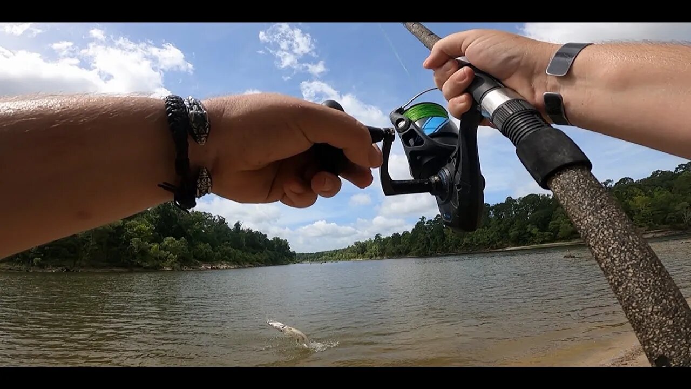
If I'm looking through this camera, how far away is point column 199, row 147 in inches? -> Maybe 12.1 in.
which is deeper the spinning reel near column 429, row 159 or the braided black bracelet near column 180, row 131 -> I'd go with the spinning reel.
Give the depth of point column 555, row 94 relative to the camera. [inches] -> Maybe 12.7 in.
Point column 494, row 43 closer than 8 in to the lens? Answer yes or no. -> no
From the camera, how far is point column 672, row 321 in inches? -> 6.5 in, roughly.
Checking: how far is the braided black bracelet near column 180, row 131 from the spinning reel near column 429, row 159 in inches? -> 7.5 in
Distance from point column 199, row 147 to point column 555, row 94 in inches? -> About 9.1 in.
